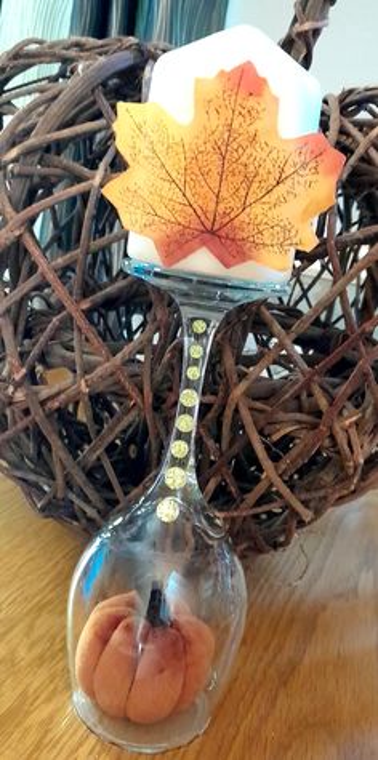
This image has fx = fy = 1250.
What size is the clear glass near x=164, y=576 along its longest edge (cm)? 19.5
What size is the wine glass stem near x=189, y=399 along its longest edge (cm)? 7.3
Could you tell me whether the clear glass near x=164, y=576 would fit into a gap 10 cm wide? yes
Width of the maple leaf decoration near x=221, y=175 greater than 20 cm? no
Does the width of the miniature pumpkin near x=143, y=658 exceed 7 cm? no
